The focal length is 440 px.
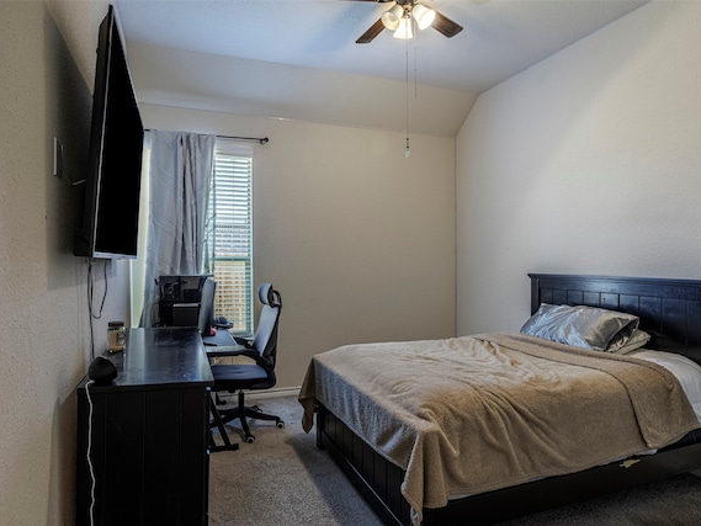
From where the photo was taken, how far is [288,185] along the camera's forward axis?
14.0 feet

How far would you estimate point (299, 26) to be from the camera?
316 centimetres

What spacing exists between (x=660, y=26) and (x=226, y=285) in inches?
149

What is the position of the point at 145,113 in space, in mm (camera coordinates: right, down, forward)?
(-1772, -1290, 3815)

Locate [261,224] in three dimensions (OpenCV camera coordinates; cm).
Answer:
(-84, -36, 417)

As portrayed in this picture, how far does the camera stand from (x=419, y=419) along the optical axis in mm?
1846

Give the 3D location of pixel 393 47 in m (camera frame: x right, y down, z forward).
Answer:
(0.34, -1.71, 3.52)

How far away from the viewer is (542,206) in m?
3.79

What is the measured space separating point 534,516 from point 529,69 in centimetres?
346

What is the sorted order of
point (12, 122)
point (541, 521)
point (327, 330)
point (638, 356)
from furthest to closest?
point (327, 330) → point (638, 356) → point (541, 521) → point (12, 122)

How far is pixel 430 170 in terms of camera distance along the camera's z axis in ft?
15.9

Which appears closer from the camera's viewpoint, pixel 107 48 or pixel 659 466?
pixel 107 48

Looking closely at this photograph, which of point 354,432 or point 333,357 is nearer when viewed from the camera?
point 354,432

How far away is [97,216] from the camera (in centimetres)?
146

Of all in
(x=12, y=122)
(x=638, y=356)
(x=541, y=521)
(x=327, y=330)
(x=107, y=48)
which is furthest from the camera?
(x=327, y=330)

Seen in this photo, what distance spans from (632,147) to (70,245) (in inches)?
133

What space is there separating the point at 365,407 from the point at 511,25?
111 inches

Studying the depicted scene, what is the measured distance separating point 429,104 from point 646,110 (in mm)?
1971

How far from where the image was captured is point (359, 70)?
13.0 feet

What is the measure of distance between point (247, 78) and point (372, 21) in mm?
1283

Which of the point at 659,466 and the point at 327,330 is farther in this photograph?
the point at 327,330

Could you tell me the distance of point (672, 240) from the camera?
2817mm

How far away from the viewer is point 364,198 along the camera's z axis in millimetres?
4554
